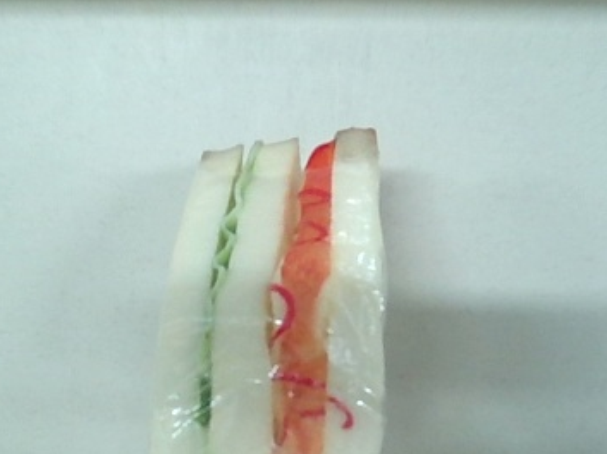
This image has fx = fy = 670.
- Give the depth of the sandwich near [274, 418] relative to the camera. I need it in cm. Round it. Number only.
= 12
- Camera-to-spot at [59, 310] range, in cm? Round it. Number only.
= 23
- Can you tell if the spot at [343, 227] is closer to the camera than the spot at [49, 50]? True or false?
= true
